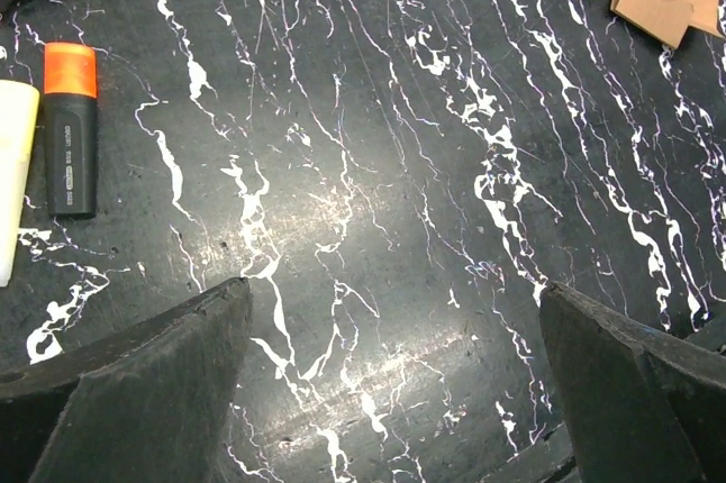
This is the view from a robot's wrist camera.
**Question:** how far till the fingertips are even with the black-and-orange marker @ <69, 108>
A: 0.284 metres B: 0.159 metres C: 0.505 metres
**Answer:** B

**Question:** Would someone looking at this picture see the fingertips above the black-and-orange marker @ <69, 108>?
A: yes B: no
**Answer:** B

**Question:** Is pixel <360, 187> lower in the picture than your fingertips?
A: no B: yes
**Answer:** A

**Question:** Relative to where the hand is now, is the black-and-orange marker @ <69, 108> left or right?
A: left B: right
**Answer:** A

